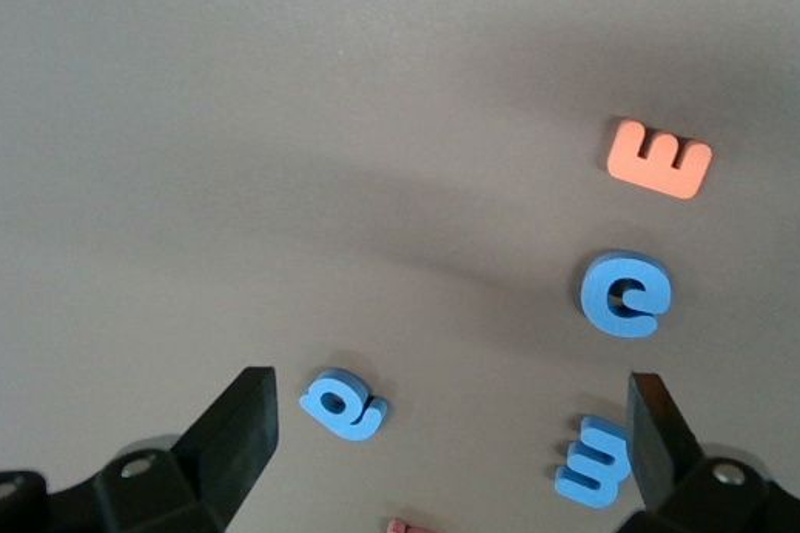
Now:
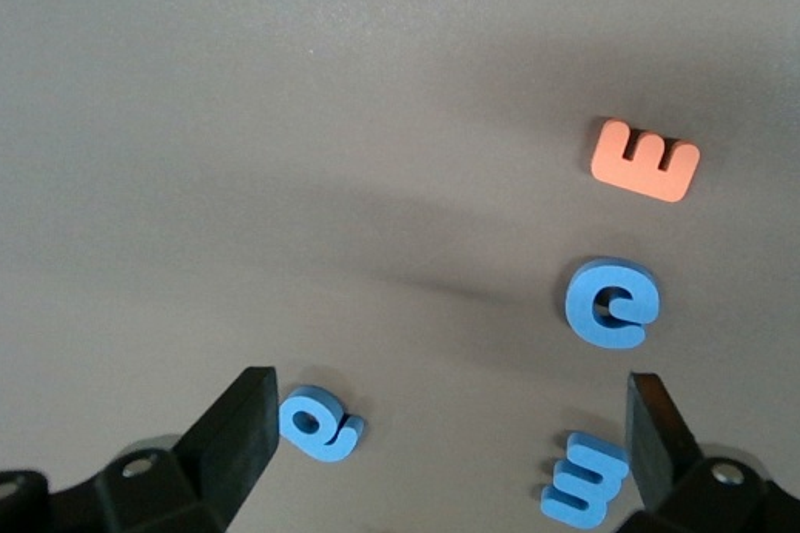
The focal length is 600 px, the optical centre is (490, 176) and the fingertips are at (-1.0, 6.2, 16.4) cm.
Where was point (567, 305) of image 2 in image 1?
[582, 295]
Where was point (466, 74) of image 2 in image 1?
[488, 75]
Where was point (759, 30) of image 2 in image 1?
[771, 34]
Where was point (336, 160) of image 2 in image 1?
[364, 155]
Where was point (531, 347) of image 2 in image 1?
[547, 334]
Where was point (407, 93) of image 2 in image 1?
[432, 92]
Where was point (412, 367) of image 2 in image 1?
[433, 352]
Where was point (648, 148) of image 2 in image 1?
[662, 147]
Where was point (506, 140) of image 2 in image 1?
[526, 138]
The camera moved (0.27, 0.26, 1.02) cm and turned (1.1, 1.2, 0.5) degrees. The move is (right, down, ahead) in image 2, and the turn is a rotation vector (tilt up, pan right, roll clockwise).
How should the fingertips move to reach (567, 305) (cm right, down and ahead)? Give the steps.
Match in image 1: (582, 295)
Lens distortion: small
Corrected for the turn = (582, 295) rotated by (-1.1, -1.2, -0.5) degrees = (571, 306)
Disparity in x = 571 - 567 = 4 px, too small to triangulate
Depth by eye ~ 20.9 cm
Right of the camera = (x - centre x) * depth / focal length = (567 - 490) * 20.9 / 600 = 2.7 cm
Down from the camera = (y - centre y) * depth / focal length = (305 - 176) * 20.9 / 600 = 4.5 cm
Offset = (right, down, depth) - fingertips = (2.7, 4.5, 20.9) - (-1.0, 6.2, 16.4) = (3.7, -1.7, 4.5) cm
Is that point where the fingertips would close? no
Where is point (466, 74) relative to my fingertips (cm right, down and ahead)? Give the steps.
Match in image 1: (488, 75)
Lens distortion: small
Corrected for the turn = (488, 75) rotated by (-1.1, -1.2, -0.5) degrees = (475, 87)
Disparity in y = 87 - 74 = 13 px
Pixels from centre = 87 - 176 = -89 px
Depth = (focal length * move down - pixels from centre * move ahead) / disparity = (600 * 0.26 - (-89) * 1.02) / 13 = (156 - (-90.78)) / 13 = 246.78 / 13 = 19.0 cm
Right of the camera = (x - centre x) * depth / focal length = (466 - 490) * 19.0 / 600 = -0.8 cm
Down from the camera = (y - centre y) * depth / focal length = (74 - 176) * 19.0 / 600 = -3.2 cm
Offset = (right, down, depth) - fingertips = (-0.8, -3.2, 19.0) - (-1.0, 6.2, 16.4) = (0.2, -9.4, 2.6) cm
Is that point where the fingertips would close? no
